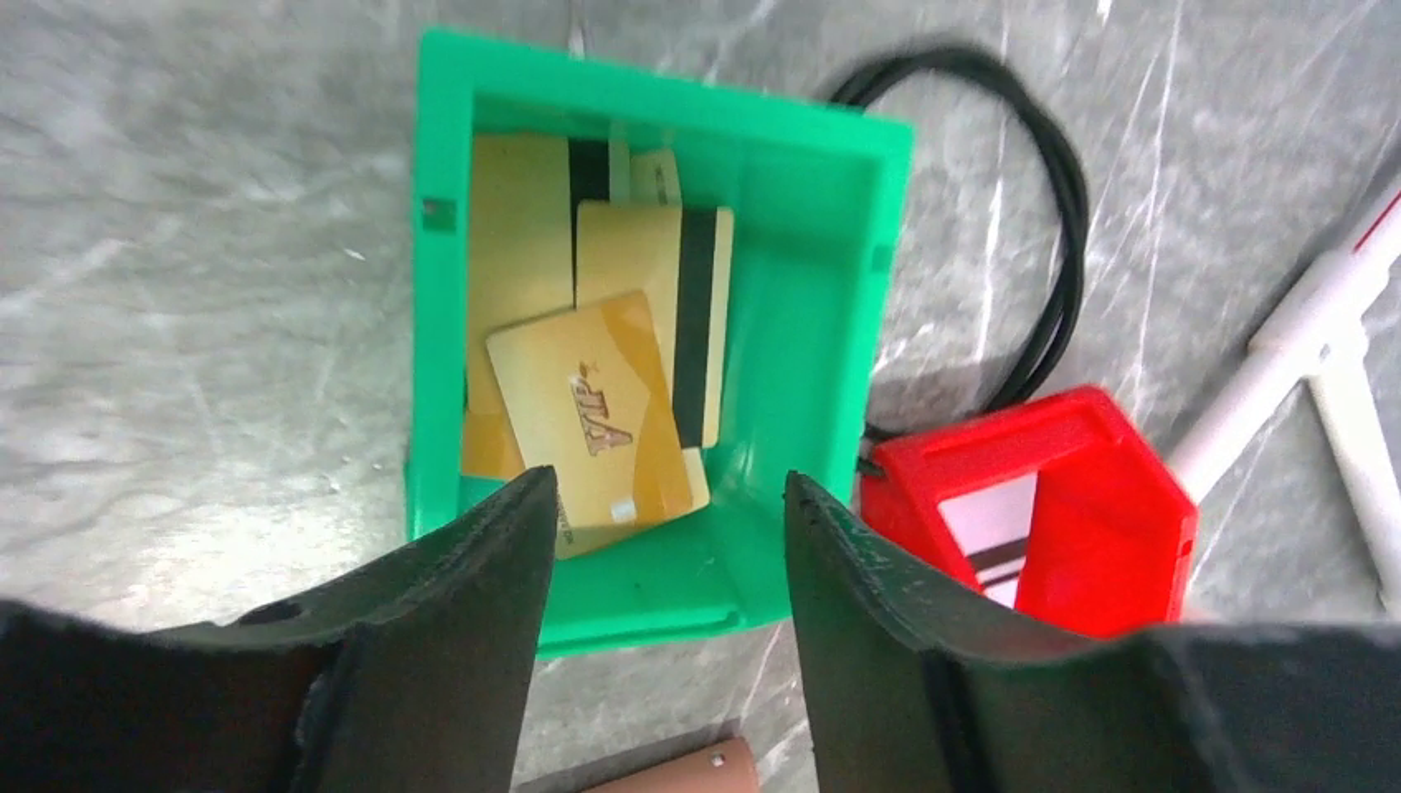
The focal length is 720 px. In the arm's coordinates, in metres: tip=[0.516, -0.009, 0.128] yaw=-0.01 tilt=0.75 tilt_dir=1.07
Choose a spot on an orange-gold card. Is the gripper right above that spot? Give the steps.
Orange-gold card: at (575, 362)
Spot straight below the gripper: (561, 388)
Gap right in the image ~ 0.006 m
Gap up in the image ~ 0.008 m
Image right, in the arm's axes = (cos(yaw), sin(yaw)) = (cos(-0.01), sin(-0.01)) = (1.000, -0.010)
Image up, in the arm's axes = (-sin(yaw), cos(yaw)) = (0.010, 1.000)
Move = gap right * image right + gap up * image up = 0.006 * (1.000, -0.010) + 0.008 * (0.010, 1.000) = (0.006, 0.008) m
Target = tip + move = (0.516, -0.009) + (0.006, 0.008) = (0.522, -0.001) m
Length of the move = sqrt(0.006**2 + 0.008**2) = 0.010 m
Lined up (within 0.02 m)? 0.010 < 0.02, so yes
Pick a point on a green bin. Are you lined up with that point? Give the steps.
Green bin: at (770, 144)
Spot straight below the gripper: (561, 388)
Gap right in the image ~ 0.037 m
Gap up in the image ~ 0.071 m
Image right, in the arm's axes = (cos(yaw), sin(yaw)) = (cos(-0.01), sin(-0.01)) = (1.000, -0.010)
Image up, in the arm's axes = (-sin(yaw), cos(yaw)) = (0.010, 1.000)
Move = gap right * image right + gap up * image up = 0.037 * (1.000, -0.010) + 0.071 * (0.010, 1.000) = (0.038, 0.071) m
Target = tip + move = (0.516, -0.009) + (0.038, 0.071) = (0.554, 0.062) m
Length of the move = sqrt(0.038**2 + 0.071**2) = 0.081 m
Lined up (within 0.02 m)? 0.081 >= 0.02, so no
